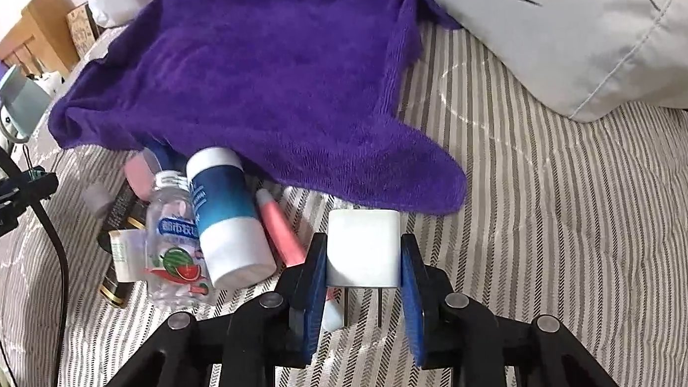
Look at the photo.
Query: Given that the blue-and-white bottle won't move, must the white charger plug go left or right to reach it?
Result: Left.
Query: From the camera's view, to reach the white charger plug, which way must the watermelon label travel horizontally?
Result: Right.
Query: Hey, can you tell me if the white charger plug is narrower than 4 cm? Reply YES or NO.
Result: YES.
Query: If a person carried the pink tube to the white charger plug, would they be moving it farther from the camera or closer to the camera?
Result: Closer.
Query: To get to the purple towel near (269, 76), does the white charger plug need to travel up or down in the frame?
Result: Up.
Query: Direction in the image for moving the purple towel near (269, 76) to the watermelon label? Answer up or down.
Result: Down.
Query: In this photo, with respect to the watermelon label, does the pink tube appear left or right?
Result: Right.
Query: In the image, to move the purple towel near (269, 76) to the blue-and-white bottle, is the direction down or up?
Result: Down.
